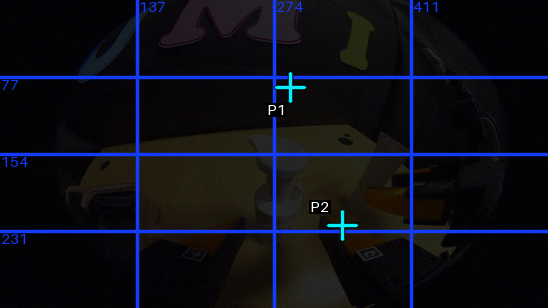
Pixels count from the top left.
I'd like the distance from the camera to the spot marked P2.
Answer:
115 mm
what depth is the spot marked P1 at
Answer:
423 mm
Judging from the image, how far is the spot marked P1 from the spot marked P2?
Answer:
432 mm
